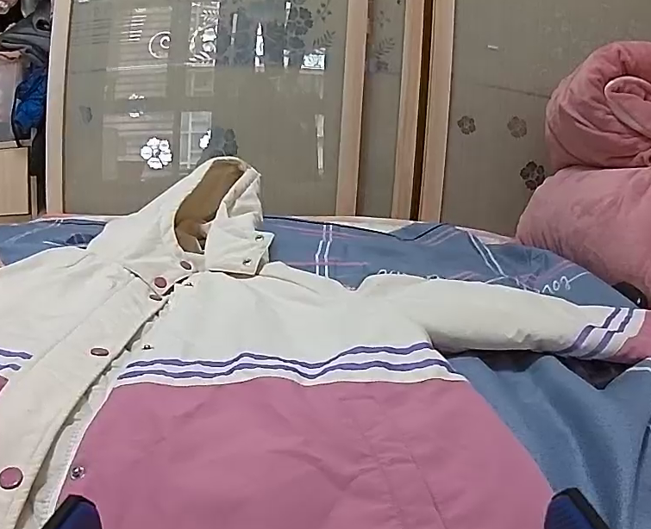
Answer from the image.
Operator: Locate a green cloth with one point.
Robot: I'd need a view that shows the green cloth, and this one doesn't.
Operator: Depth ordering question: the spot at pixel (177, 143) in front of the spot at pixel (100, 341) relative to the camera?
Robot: no
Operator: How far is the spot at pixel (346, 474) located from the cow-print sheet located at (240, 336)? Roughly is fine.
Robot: I can't spot any cow-print sheet.
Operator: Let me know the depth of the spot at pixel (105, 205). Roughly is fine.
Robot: 131 cm
